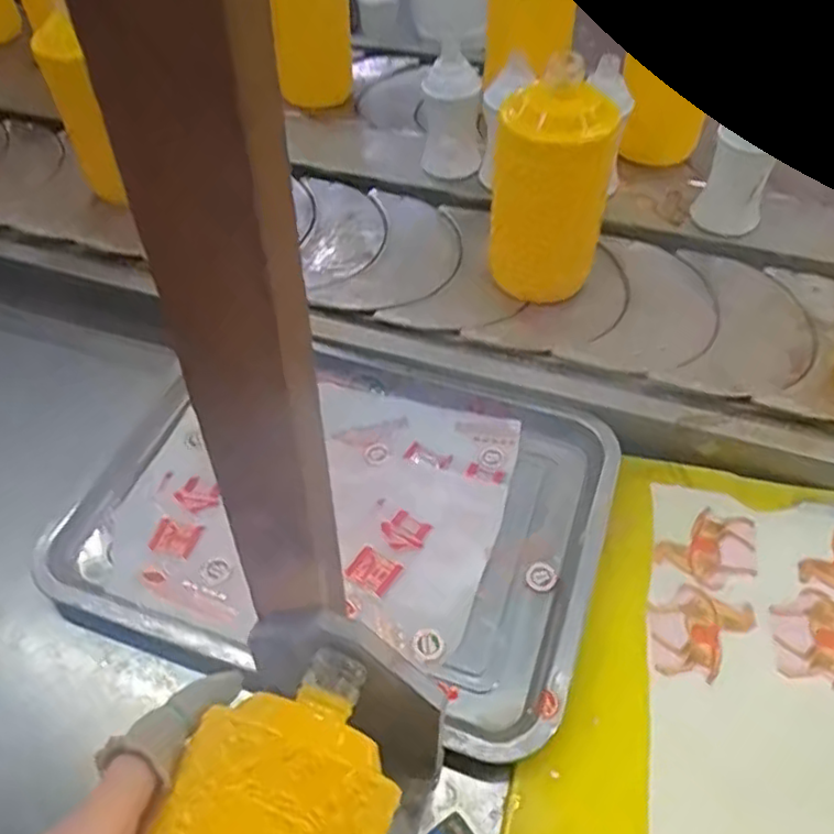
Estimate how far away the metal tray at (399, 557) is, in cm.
48.9
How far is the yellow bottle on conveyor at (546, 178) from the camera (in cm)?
57.5
